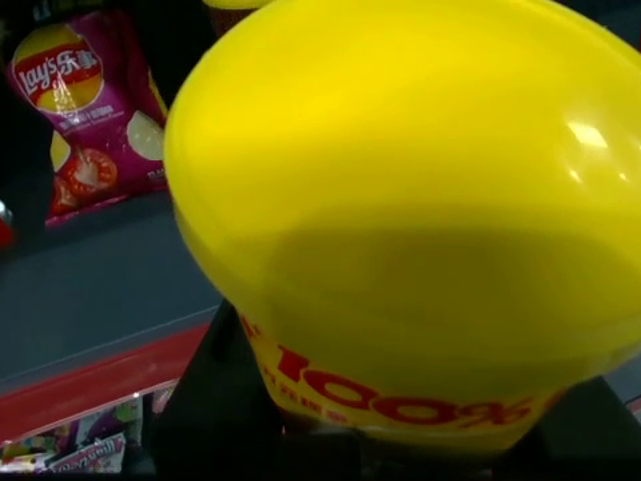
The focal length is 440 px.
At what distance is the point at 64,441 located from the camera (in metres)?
0.683

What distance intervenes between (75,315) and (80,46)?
23.9 centimetres

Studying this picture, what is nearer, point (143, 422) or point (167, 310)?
point (167, 310)

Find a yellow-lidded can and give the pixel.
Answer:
(448, 201)

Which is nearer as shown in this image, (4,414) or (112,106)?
(4,414)

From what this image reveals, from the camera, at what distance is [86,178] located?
42.2cm

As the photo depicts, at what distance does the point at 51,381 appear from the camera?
0.328m

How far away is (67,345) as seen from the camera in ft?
1.128

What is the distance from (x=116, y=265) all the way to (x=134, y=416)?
42.8 centimetres

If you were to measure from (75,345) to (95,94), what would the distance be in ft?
0.722

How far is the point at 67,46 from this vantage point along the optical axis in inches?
15.70

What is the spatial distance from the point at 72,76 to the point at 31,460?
0.587 meters

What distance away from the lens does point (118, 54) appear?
42.8 centimetres

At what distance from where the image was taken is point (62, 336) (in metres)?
0.351

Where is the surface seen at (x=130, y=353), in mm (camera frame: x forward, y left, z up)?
(334, 142, -85)

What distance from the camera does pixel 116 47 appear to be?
0.429 metres

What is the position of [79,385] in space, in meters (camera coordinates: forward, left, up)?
(0.333, 0.179, -0.108)
